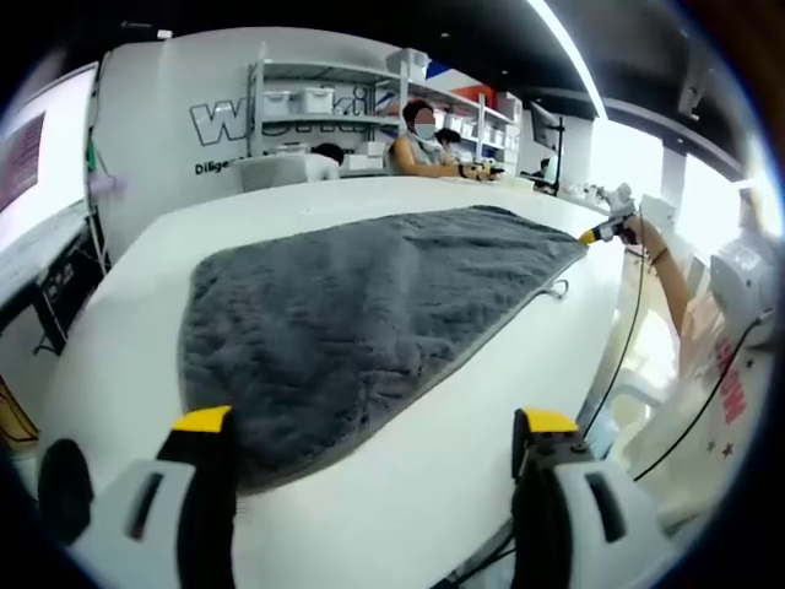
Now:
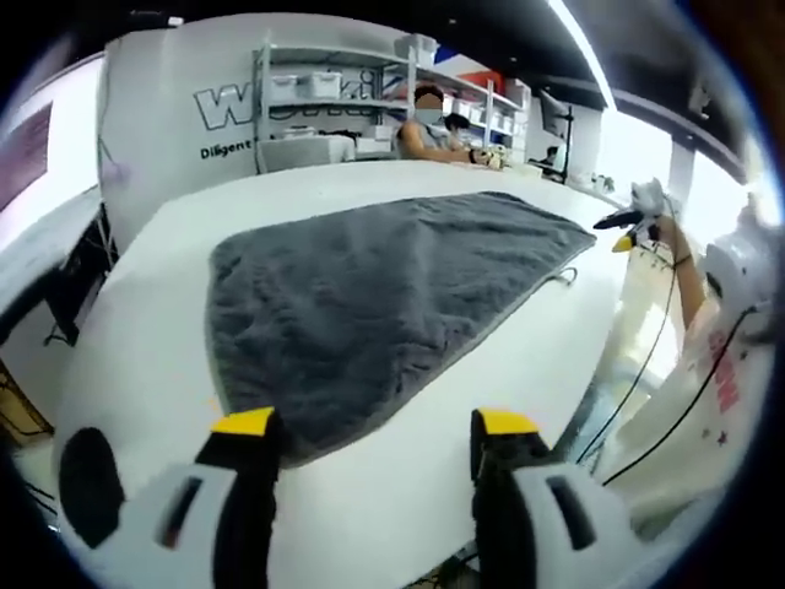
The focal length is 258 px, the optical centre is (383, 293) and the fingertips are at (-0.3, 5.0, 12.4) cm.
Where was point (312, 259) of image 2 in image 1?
[291, 278]
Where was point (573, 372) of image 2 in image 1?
[566, 390]
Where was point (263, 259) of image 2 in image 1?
[241, 278]
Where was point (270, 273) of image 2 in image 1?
[247, 292]
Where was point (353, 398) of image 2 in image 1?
[316, 427]
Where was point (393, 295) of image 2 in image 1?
[366, 317]
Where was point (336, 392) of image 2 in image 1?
[299, 419]
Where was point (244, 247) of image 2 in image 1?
[224, 265]
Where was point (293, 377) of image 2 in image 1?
[257, 402]
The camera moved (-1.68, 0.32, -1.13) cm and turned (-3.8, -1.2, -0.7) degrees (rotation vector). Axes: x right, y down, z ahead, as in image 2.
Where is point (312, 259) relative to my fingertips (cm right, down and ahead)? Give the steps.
Match in image 1: (291, 278)
Lens distortion: too large to triangulate
Depth by eye: about 25.6 cm
Right of the camera: about -7.3 cm
Down from the camera: about -3.5 cm
From the fingertips = (right, down, depth) - fingertips = (-7.3, -3.5, 25.6) - (-0.3, 5.0, 12.4) = (-7.0, -8.5, 13.2) cm
Is that point where the fingertips would close? no
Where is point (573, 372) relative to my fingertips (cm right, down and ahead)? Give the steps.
Match in image 1: (566, 390)
Lens distortion: too large to triangulate
Depth by eye: about 15.4 cm
Right of the camera: about 14.9 cm
Down from the camera: about 6.2 cm
From the fingertips = (right, down, depth) - fingertips = (14.9, 6.2, 15.4) - (-0.3, 5.0, 12.4) = (15.2, 1.2, 3.0) cm
Is that point where the fingertips would close? no
